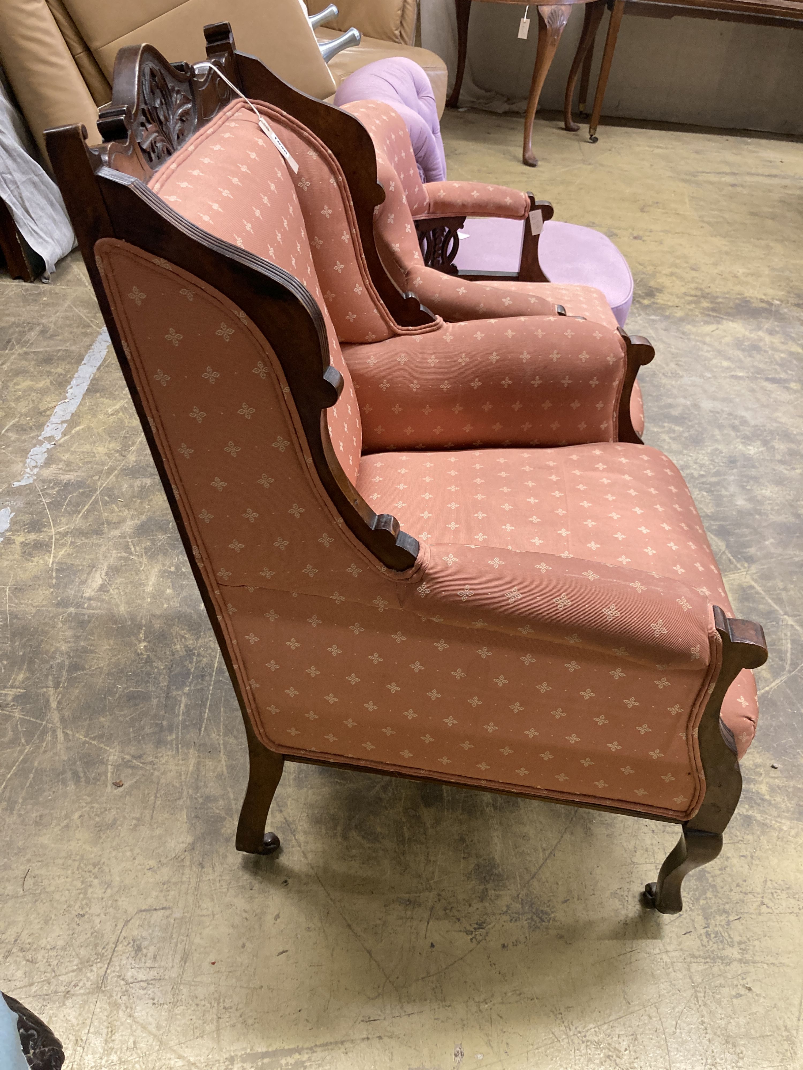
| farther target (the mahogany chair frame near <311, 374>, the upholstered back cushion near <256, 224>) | The upholstered back cushion. |
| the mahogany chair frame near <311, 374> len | 109.1 cm. |
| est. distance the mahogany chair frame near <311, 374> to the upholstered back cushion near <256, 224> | 27.3 cm. |
